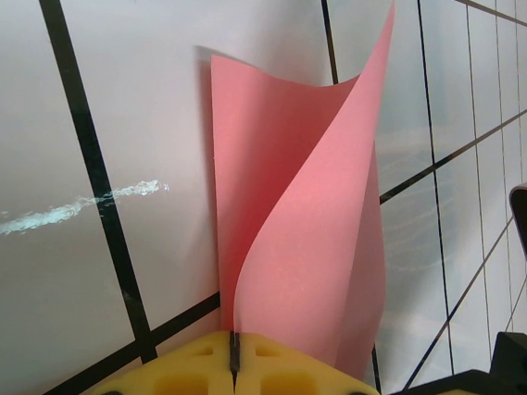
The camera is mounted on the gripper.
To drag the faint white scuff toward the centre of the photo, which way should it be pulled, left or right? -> Right.
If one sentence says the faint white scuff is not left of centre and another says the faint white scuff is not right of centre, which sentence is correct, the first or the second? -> The second.
